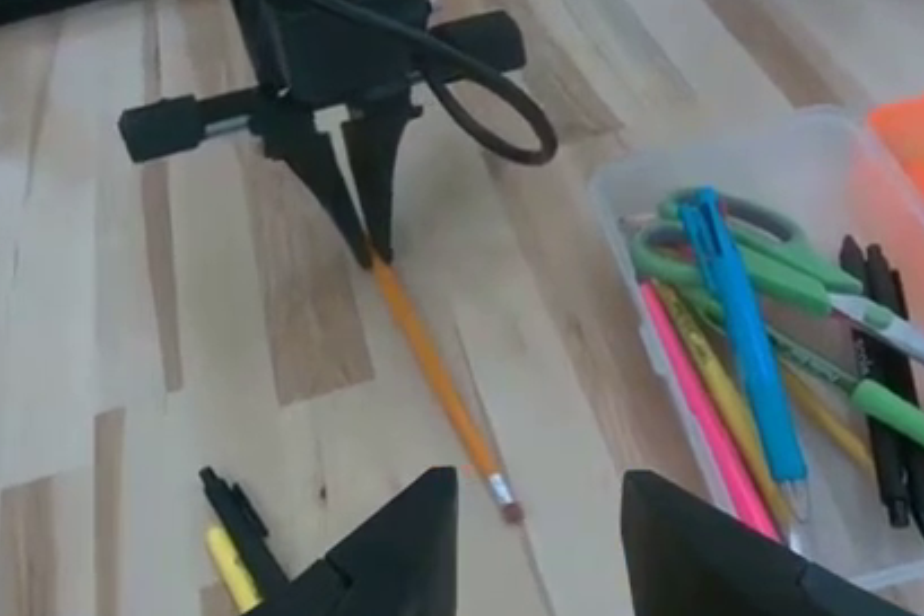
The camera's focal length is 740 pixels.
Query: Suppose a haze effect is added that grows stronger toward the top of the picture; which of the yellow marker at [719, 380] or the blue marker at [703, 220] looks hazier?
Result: the blue marker
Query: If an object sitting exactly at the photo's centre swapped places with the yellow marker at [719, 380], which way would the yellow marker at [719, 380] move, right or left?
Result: left
